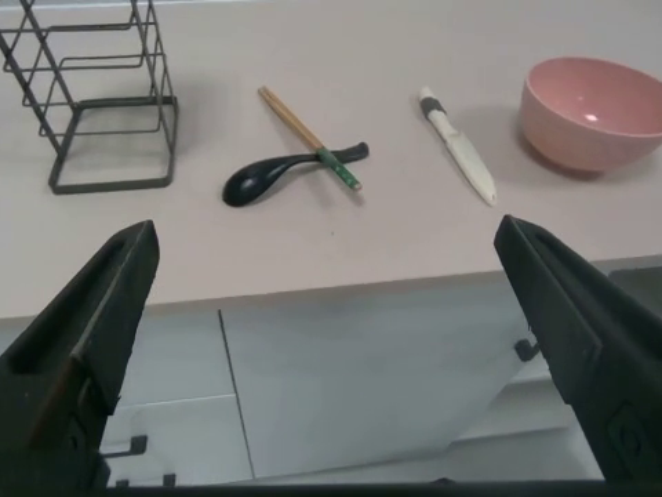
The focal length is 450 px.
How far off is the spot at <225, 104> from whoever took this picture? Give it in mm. 536 millimeters.
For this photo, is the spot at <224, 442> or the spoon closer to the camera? The spoon.
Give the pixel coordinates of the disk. Not found.
